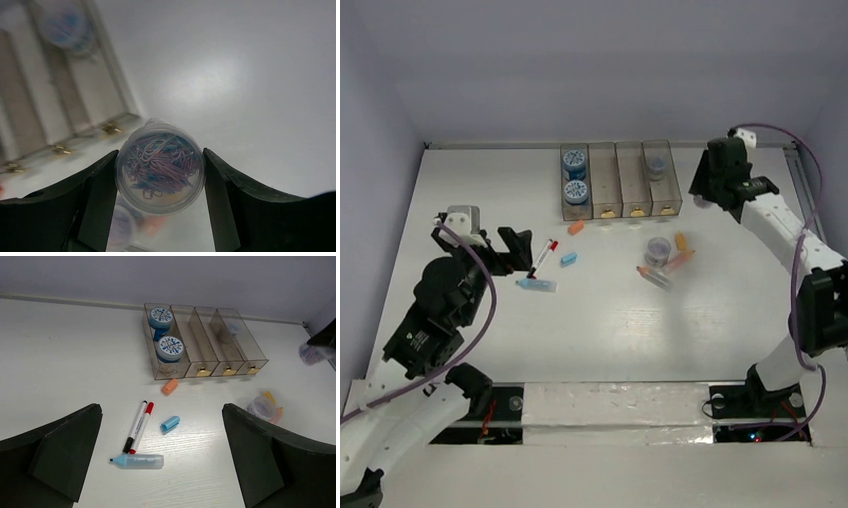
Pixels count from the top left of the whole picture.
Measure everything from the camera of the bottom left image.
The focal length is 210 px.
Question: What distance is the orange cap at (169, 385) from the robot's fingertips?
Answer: 346 mm

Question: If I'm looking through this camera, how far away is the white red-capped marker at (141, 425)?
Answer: 433 mm

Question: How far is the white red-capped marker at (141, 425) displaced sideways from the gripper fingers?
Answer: 52 mm to the left

